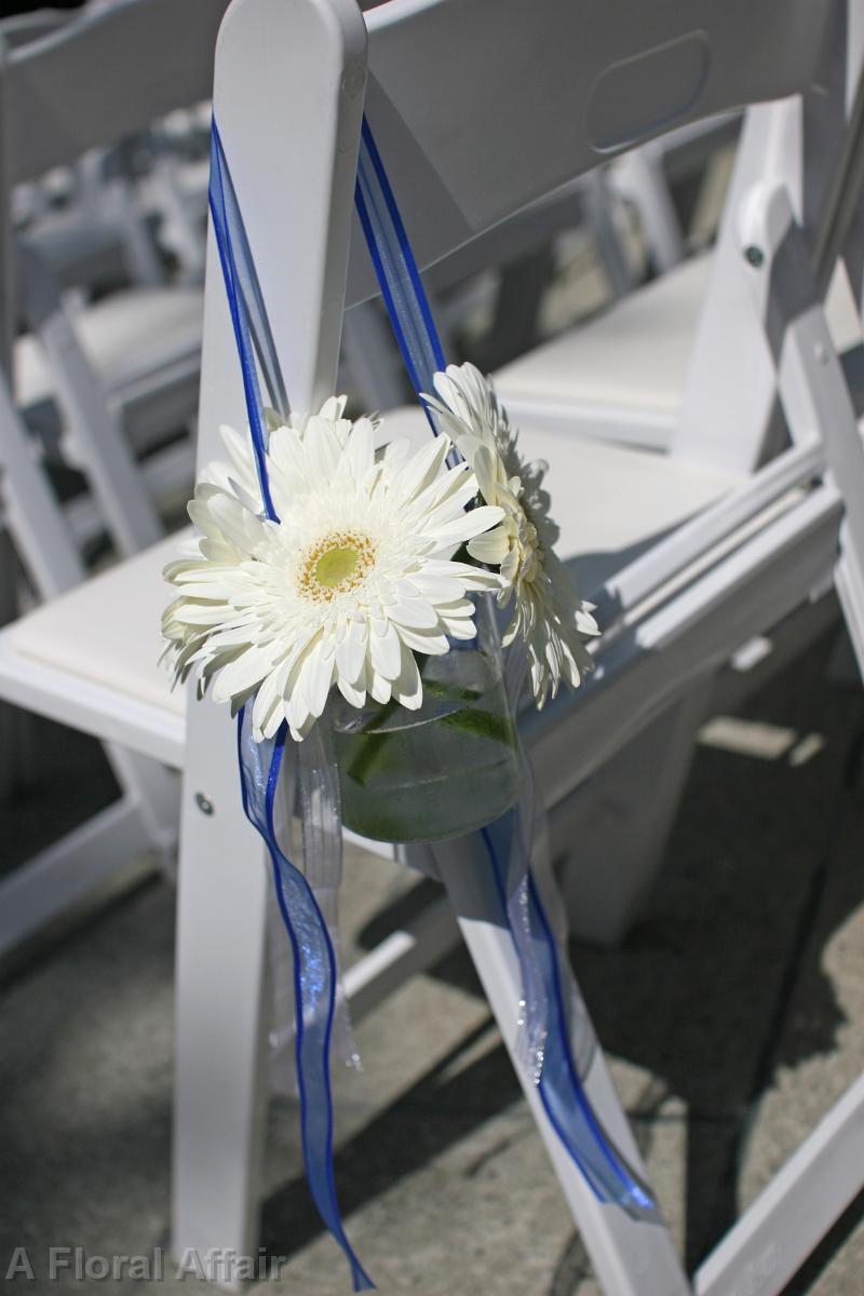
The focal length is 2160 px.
**How far apart, point to point, are the clear glass jar at (433, 750) and the blue satin ribbon at (272, 756) in cm? Reply in plain English.**
The vector from the clear glass jar at (433, 750) to the blue satin ribbon at (272, 756) has a length of 5.0 cm.

**Estimate the clear glass jar's real width, not how big it looks in the image. Give it in cm. Reply in plain English.**
The width across the clear glass jar works out to 6.4 cm.

